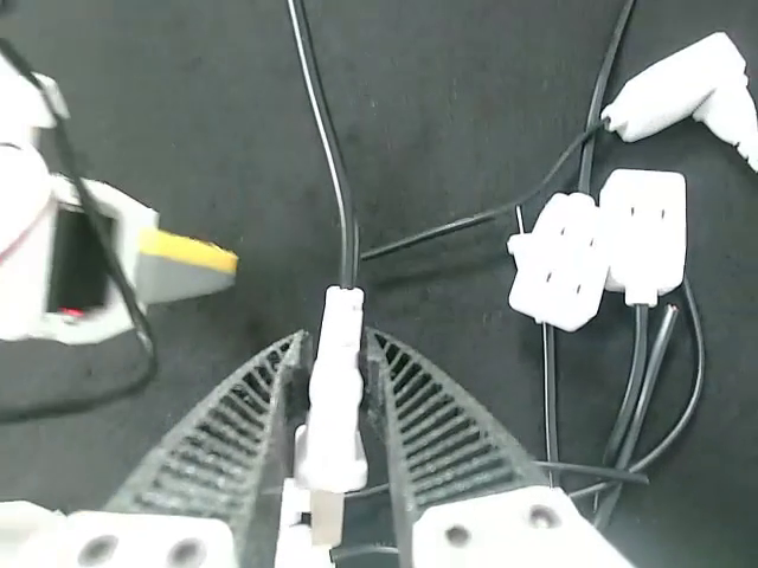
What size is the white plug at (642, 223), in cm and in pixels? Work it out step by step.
Real span ≈ 5.7 cm
Opposite edges: (642, 170), (644, 304)
Span in the image = sqrt((644 - 642)^2 + (304 - 170)^2) = 134 px
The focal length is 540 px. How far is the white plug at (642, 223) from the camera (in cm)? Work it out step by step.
Distance = focal length * real span / span in the image = 540 * 5.7 / 134 = 23.0 cm
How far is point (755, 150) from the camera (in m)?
0.232
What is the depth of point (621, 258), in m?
0.217
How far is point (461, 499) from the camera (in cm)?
8.2
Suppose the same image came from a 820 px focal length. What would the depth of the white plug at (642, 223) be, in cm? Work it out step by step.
Distance = focal length * real span / span in the image = 820 * 5.7 / 134 = 34.9 cm
